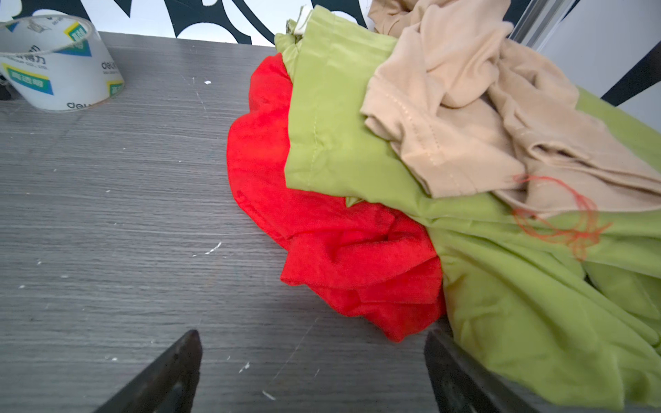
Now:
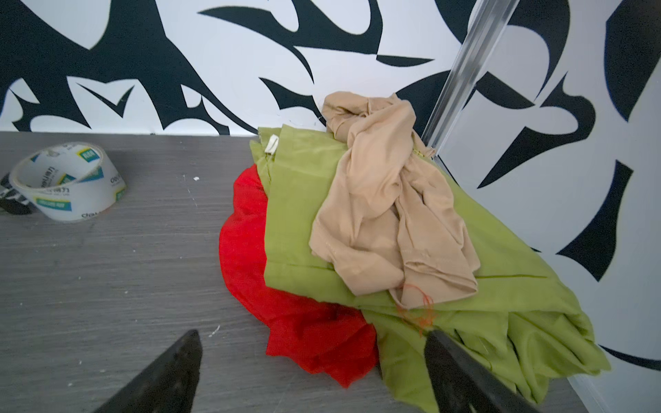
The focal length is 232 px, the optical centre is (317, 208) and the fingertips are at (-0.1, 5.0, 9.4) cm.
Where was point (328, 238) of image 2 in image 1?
[397, 94]
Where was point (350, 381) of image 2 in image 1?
[403, 334]
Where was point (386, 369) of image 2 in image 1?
[461, 324]
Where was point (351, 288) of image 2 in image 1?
[427, 186]
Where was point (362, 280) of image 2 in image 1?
[448, 174]
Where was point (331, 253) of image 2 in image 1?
[403, 118]
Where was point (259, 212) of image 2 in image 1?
[283, 103]
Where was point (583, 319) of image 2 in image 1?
out of view
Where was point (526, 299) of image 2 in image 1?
out of view
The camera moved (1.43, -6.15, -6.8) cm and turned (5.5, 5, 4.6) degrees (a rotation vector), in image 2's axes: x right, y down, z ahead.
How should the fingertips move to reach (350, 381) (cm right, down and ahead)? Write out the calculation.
Same point in image 1: (403, 334)
Lens distortion: small
With the camera's turn undone = (403, 334) rotated by (-5.5, -5, -4.6) degrees = (396, 353)
Shift in x = 396 - 350 = 46 px
Pixels from centre = 396 - 317 = 79 px
Depth = (focal length · move right - pixels from centre · move ahead) / shift = (232 · 1.43 - 79 · (-6.8)) / 46 = (331.76 - (-537.2)) / 46 = 868.96 / 46 = 18.9 cm
Right of the camera ≈ 2.7 cm
Down from the camera ≈ 13.3 cm
Offset = (right, down, depth) - fingertips = (2.7, 13.3, 18.9) - (-0.1, 5.0, 9.4) = (2.8, 8.3, 9.5) cm
Is that point where the fingertips would close? no
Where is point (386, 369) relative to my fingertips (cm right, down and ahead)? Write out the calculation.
Same point in image 1: (461, 324)
Lens distortion: small
With the camera's turn undone = (461, 324) rotated by (-5.5, -5, -4.6) degrees = (450, 335)
Shift in x = 450 - 386 = 64 px
Pixels from centre = 450 - 317 = 133 px
Depth = (focal length · move right - pixels from centre · move ahead) / shift = (232 · 1.43 - 133 · (-6.8)) / 64 = (331.76 - (-904.4)) / 64 = 1236.16 / 64 = 19.3 cm
Right of the camera ≈ 5.8 cm
Down from the camera ≈ 12.6 cm
Offset = (right, down, depth) - fingertips = (5.8, 12.6, 19.3) - (-0.1, 5.0, 9.4) = (5.9, 7.6, 9.9) cm
Is that point where the fingertips would close? no
